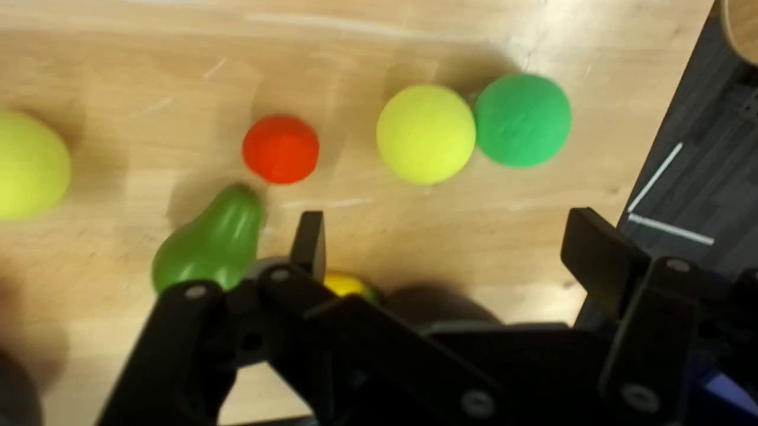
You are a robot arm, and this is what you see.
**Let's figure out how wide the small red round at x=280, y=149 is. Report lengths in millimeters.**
Probably around 47 mm.

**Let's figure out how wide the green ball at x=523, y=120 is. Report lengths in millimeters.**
Probably around 57 mm.

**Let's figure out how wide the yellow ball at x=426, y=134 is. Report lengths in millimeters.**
Probably around 61 mm.

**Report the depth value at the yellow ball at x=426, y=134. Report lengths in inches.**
Looks like 10.1 in.

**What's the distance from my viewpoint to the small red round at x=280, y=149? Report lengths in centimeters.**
That's 25.3 cm.

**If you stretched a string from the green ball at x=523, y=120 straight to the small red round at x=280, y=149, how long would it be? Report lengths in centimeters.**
They're about 14.4 cm apart.

